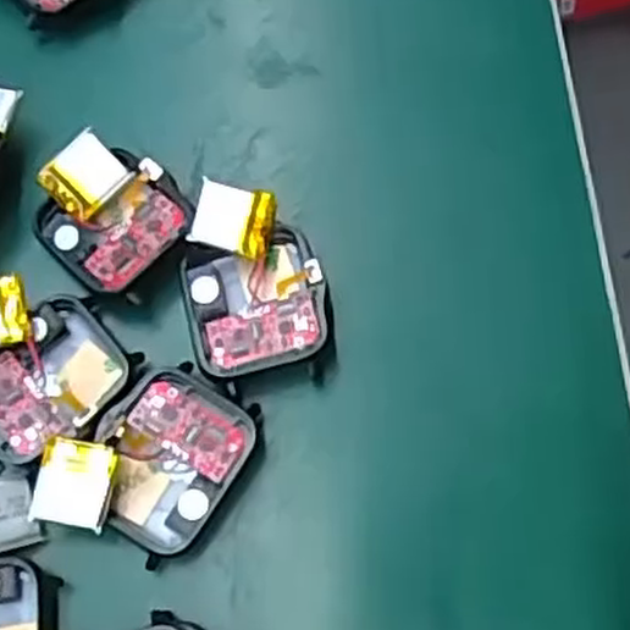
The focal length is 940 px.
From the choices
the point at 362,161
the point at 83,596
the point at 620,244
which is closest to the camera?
the point at 83,596

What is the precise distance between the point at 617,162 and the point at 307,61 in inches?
35.06

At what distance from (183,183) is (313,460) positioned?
94mm

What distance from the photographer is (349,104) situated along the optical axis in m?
0.29

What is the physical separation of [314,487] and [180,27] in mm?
155

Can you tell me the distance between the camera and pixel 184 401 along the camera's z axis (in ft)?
0.81

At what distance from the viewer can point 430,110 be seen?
0.29 m

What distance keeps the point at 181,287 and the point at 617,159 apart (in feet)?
3.12

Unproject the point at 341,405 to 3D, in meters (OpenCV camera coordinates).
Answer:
(0.007, 0.025, 0.257)

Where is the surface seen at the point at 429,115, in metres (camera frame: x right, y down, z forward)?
(0.035, -0.062, 0.290)

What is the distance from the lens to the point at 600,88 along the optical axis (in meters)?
1.13

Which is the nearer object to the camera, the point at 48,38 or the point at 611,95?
the point at 48,38

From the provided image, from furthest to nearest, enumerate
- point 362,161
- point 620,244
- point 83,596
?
point 620,244
point 362,161
point 83,596

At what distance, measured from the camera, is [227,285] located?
0.27 metres

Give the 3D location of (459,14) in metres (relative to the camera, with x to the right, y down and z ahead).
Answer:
(0.047, -0.097, 0.301)

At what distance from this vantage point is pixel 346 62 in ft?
0.97

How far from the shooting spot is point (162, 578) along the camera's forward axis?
239 mm

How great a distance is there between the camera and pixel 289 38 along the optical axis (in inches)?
11.76

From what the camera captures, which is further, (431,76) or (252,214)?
(431,76)

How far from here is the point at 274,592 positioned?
240 mm

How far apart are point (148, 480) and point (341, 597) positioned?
5.9 centimetres

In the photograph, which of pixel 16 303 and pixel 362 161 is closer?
pixel 16 303

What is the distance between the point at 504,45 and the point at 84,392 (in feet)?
0.55
